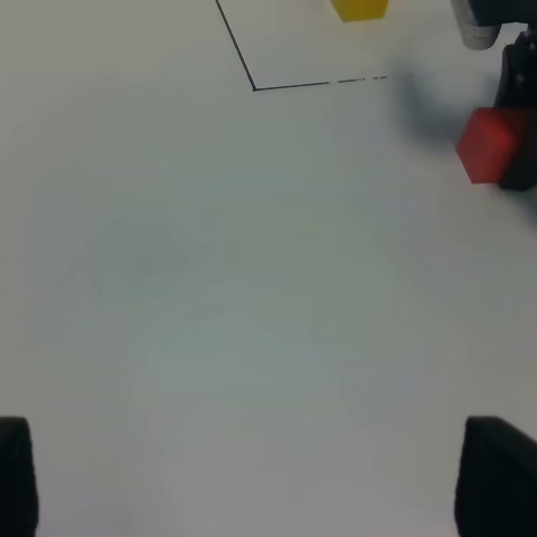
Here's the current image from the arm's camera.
Align with the red cube near [486, 144]: left or right?
[A] right
[B] left
[A]
How far must I push the gripper forward so the fingertips line up with the red cube near [486, 144]?
[A] 23.9 centimeters
[B] 35.6 centimeters
[B]
